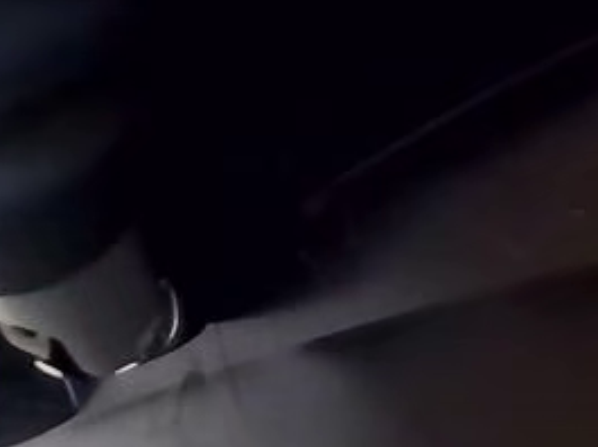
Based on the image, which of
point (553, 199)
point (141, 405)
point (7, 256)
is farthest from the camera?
point (141, 405)

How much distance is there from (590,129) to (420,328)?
0.046 meters

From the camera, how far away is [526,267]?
11.8 cm

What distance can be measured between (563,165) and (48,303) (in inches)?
3.24

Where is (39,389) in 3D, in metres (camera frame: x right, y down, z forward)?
(-0.050, 0.032, 0.142)

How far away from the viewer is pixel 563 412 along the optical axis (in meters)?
0.100

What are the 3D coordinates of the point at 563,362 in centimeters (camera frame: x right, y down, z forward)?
(3.9, 2.0, 10.3)

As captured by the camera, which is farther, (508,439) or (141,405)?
(141,405)

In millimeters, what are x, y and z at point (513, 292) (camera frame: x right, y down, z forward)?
(36, 11, 117)

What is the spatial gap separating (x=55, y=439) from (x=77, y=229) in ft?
0.315

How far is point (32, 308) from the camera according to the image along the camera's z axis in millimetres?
94

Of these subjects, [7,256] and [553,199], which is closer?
[7,256]

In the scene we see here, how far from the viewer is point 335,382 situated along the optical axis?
0.141 metres

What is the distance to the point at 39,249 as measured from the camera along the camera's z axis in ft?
0.279

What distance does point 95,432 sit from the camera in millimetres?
162

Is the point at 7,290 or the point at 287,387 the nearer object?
the point at 7,290

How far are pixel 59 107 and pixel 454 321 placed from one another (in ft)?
0.257

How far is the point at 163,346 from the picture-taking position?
0.376 feet

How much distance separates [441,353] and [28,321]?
0.065 metres

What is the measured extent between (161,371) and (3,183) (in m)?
0.096

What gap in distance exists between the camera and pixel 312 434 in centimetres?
13.7

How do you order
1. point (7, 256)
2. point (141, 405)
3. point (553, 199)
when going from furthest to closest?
point (141, 405)
point (553, 199)
point (7, 256)

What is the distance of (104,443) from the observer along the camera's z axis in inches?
6.33
